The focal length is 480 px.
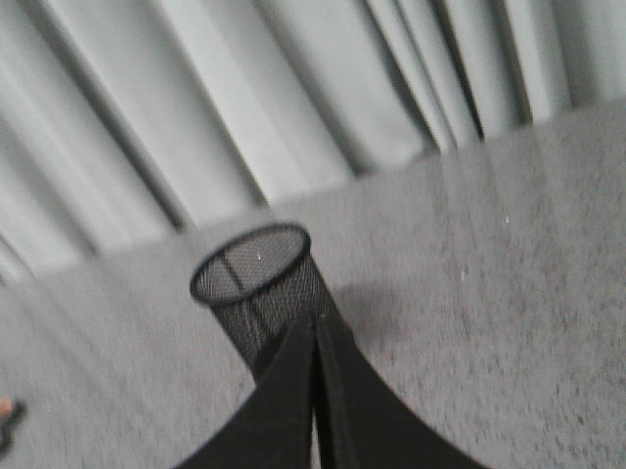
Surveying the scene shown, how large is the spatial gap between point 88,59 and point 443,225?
0.485m

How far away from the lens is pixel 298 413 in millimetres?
73

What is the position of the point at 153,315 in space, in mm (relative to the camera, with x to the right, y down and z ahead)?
(-176, 97, 517)

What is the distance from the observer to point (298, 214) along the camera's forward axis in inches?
23.33

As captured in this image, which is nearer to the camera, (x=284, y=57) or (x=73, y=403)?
(x=73, y=403)

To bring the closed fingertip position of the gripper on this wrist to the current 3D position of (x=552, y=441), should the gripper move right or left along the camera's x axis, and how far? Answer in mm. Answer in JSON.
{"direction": "right", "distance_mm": 117}

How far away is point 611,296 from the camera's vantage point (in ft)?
0.997

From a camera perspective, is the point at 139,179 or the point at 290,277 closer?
the point at 290,277

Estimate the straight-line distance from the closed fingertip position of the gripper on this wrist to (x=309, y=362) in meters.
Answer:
0.028

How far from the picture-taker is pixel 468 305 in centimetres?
34.5

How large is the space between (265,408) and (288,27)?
58.8cm

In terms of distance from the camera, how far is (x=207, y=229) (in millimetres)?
666

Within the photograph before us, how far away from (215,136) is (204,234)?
0.138 m

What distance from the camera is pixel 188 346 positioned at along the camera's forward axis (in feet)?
1.441

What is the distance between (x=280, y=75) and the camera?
59.7 cm

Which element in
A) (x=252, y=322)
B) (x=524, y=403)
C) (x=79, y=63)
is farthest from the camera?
(x=79, y=63)

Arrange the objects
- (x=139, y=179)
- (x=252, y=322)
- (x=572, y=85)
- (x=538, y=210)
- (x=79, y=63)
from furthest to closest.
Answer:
(x=139, y=179) → (x=79, y=63) → (x=572, y=85) → (x=538, y=210) → (x=252, y=322)

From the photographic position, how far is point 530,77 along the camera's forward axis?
548mm

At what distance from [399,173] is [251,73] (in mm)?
219

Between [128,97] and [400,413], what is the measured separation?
64.1 centimetres

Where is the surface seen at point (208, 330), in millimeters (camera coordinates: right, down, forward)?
(-101, 100, 449)

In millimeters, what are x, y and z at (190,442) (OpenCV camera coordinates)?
(-88, 152, 337)

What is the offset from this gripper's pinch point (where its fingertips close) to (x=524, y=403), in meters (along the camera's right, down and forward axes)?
(0.113, 0.066, 0.146)

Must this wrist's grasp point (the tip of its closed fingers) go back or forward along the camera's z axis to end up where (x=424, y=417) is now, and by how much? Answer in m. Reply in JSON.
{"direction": "forward", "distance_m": 0.163}

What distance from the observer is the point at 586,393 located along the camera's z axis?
0.256 metres

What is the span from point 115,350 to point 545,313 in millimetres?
394
